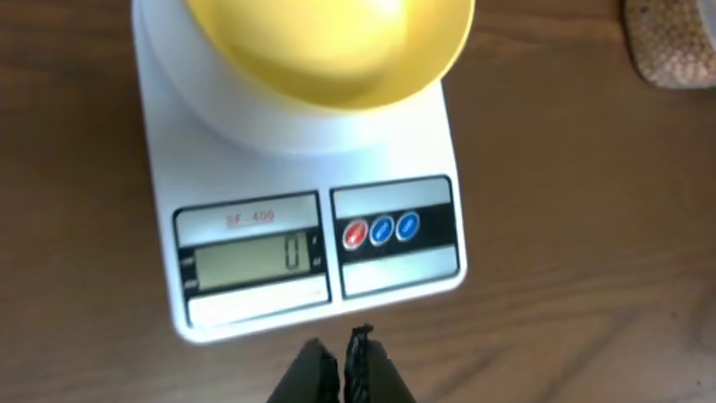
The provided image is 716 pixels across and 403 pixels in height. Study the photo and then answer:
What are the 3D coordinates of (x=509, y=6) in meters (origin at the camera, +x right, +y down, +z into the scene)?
(0.099, -0.127, 0.303)

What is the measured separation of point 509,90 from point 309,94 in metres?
0.151

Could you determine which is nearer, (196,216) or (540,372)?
(196,216)

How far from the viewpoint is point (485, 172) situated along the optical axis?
0.921 feet

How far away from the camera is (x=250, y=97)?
7.72 inches

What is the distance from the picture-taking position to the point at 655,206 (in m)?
0.322

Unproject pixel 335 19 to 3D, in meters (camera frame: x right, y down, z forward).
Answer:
(-0.011, -0.083, 0.209)

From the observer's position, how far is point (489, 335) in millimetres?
268

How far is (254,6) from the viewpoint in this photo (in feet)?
0.657

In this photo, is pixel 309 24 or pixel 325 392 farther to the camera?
pixel 309 24

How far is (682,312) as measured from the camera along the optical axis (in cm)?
31.8

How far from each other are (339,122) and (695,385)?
0.304 metres

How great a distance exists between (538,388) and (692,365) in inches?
5.01

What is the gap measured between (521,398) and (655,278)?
131 millimetres

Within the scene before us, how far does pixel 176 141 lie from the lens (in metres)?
0.204

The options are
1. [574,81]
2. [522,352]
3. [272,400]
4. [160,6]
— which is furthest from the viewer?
[574,81]

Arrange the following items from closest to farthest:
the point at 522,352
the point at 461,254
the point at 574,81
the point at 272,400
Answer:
the point at 272,400, the point at 461,254, the point at 522,352, the point at 574,81

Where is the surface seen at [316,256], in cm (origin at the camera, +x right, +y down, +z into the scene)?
(-2.0, 2.6, 22.3)

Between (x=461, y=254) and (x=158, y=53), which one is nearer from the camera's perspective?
(x=158, y=53)

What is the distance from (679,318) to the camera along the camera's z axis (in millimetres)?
317

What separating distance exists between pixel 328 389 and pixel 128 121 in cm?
19.0

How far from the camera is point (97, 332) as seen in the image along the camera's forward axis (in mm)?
204

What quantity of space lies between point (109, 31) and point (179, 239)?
11.1 centimetres
